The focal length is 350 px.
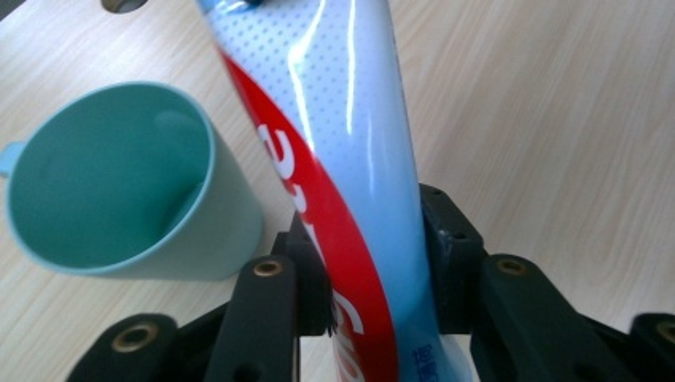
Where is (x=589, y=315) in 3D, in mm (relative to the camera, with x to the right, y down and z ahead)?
(146, 72, 199)

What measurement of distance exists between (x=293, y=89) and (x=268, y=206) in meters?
0.178

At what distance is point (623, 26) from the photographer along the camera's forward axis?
274 mm

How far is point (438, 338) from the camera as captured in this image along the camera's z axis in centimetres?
8.1

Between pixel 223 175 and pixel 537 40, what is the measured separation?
27.0cm

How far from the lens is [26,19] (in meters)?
0.324

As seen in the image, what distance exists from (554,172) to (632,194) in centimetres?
4.8

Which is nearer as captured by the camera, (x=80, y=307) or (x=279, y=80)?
(x=279, y=80)

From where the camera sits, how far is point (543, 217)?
8.74 inches

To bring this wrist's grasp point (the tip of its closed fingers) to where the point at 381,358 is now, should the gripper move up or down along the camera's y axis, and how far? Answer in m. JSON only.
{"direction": "down", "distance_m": 0.032}

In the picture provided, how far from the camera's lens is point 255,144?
0.259 metres

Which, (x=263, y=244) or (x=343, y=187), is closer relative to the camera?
(x=343, y=187)

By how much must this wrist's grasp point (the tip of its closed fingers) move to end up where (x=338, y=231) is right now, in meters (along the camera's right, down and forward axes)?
(-0.009, 0.001, -0.038)

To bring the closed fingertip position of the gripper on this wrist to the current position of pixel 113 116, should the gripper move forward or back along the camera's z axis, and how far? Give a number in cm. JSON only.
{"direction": "forward", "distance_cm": 5.4}

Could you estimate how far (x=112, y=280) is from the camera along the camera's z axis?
0.227 metres

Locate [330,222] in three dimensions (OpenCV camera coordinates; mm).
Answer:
(-2, 7, 75)

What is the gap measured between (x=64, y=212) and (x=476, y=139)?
248 millimetres

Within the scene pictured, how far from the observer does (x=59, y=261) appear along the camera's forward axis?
134mm

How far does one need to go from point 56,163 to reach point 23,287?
133 millimetres

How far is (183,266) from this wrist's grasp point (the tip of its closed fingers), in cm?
9.6

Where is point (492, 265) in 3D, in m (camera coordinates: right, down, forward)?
(0.032, 0.015, 0.072)

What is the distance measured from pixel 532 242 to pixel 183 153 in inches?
8.73

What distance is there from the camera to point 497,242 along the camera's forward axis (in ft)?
0.716

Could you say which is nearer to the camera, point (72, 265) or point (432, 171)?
point (72, 265)

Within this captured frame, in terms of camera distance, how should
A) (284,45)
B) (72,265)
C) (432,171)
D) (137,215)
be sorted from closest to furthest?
1. (284,45)
2. (72,265)
3. (137,215)
4. (432,171)

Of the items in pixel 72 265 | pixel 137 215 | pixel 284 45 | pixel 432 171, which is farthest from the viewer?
pixel 432 171

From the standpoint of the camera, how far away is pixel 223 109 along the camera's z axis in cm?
27.3
